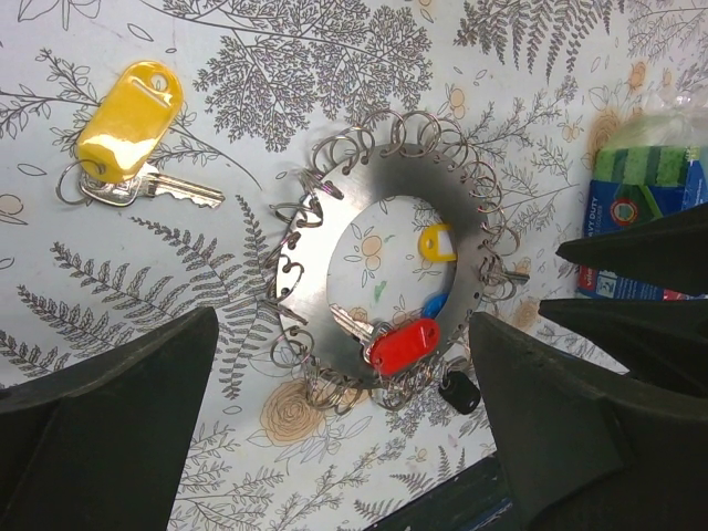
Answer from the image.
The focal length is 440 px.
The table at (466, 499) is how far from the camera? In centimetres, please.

35.0 centimetres

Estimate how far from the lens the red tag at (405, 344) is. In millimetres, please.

254 millimetres

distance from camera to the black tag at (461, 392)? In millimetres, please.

302 millimetres

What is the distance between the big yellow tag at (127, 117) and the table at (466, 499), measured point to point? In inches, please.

14.1 inches

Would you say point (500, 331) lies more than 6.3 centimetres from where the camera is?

yes

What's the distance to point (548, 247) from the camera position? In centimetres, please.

31.6 centimetres

